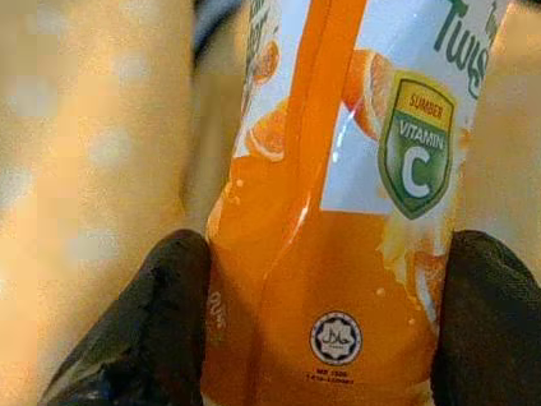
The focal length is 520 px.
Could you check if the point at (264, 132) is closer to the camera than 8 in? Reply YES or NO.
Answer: YES.
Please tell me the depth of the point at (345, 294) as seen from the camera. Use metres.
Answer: Roughly 0.079 m.
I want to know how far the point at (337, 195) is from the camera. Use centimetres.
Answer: Roughly 7.9 cm.
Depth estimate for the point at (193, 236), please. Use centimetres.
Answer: Roughly 9.2 cm.
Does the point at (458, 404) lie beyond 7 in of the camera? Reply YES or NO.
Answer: NO.
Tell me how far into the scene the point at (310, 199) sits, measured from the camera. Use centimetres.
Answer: Roughly 7.9 cm.
